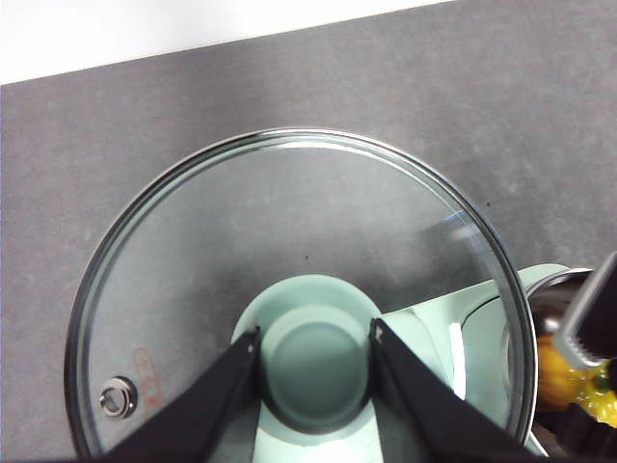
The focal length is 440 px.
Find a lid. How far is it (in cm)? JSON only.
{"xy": [262, 209], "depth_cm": 47.9}
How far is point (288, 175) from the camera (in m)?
0.497
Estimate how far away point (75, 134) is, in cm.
48.3
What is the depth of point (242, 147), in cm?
15.6
